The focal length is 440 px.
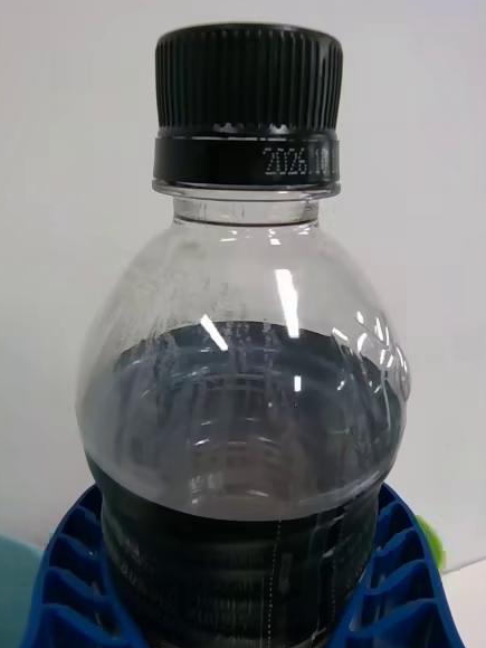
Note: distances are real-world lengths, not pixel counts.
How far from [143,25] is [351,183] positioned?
216 millimetres

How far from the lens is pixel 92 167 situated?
0.302 metres

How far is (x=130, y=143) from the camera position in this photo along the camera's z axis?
0.310 metres

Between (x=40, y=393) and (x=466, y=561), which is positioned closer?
(x=40, y=393)

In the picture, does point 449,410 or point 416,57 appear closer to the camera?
point 416,57

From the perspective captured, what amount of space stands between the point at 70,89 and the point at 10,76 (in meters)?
0.034

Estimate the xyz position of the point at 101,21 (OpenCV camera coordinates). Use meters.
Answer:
(-0.090, -0.191, 0.282)

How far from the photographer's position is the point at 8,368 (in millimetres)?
305

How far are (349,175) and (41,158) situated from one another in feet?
0.859

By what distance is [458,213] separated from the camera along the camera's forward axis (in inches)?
19.62

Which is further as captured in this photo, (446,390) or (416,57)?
(446,390)

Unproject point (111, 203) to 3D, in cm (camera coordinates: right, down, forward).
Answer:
(-9.3, -8.5, 31.3)

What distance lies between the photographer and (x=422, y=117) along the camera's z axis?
17.14 inches

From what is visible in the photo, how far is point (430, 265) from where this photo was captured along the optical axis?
0.497 m

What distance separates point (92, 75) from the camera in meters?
0.287

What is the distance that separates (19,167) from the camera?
0.922ft

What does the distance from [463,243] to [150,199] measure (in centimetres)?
37.7
